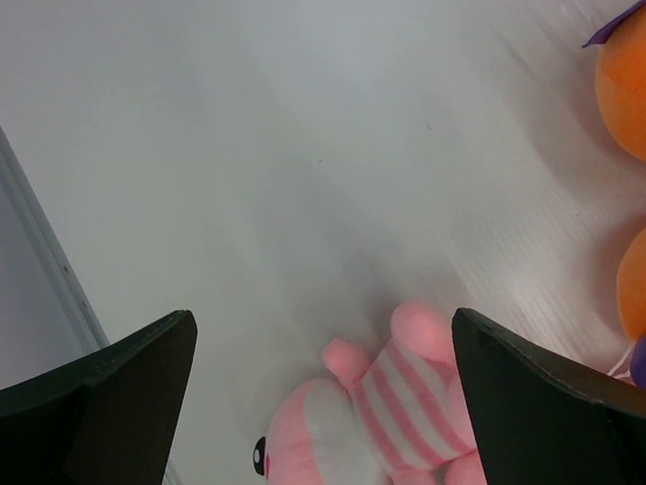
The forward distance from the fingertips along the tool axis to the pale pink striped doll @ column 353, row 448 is 1.2 cm.
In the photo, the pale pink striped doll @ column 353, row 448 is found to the right of the gripper.
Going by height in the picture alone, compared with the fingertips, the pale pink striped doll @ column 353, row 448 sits lower.
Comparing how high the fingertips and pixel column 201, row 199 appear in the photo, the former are lower.
